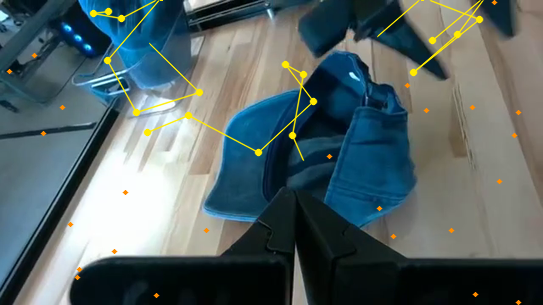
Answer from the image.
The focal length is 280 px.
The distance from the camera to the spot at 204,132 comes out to 45 cm.
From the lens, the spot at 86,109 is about 240 cm away.
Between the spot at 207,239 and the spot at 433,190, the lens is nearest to the spot at 433,190.
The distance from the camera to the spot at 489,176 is 27 cm.
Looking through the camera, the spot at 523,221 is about 24 cm away.
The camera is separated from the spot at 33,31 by 289 cm.
